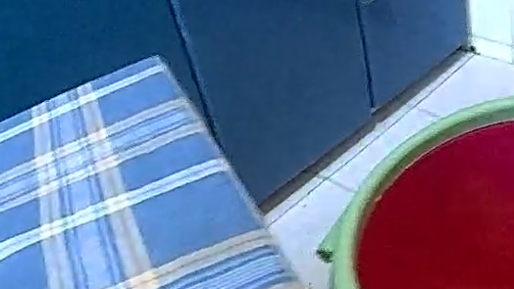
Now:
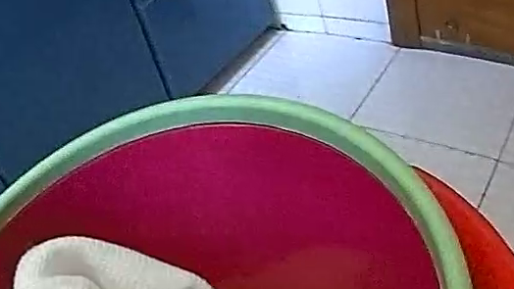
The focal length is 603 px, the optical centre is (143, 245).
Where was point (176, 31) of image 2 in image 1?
[386, 34]
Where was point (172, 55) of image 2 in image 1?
[380, 56]
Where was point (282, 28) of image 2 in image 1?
[471, 51]
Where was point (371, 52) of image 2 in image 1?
out of view
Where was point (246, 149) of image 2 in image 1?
out of view
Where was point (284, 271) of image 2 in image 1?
out of view
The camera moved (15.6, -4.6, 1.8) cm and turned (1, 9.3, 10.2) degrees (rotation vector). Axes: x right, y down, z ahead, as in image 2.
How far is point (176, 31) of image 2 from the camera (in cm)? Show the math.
Match in image 1: (386, 34)
Lens distortion: too large to triangulate
Estimated depth: about 111.5 cm
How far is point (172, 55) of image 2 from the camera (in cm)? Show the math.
Match in image 1: (380, 56)
Lens distortion: too large to triangulate
Estimated depth: about 112.7 cm
